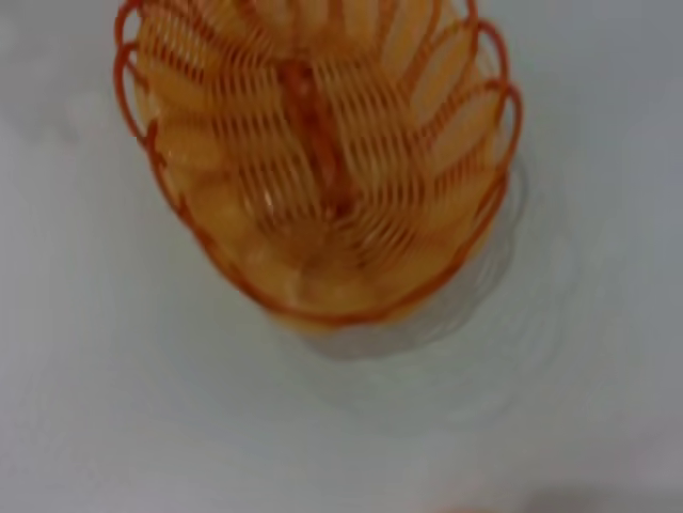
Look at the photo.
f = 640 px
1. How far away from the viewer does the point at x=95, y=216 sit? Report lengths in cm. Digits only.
27.9
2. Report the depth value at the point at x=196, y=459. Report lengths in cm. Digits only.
24.0
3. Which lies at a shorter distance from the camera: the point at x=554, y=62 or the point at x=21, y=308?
point at x=21, y=308
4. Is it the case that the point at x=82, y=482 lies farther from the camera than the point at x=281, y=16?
No.
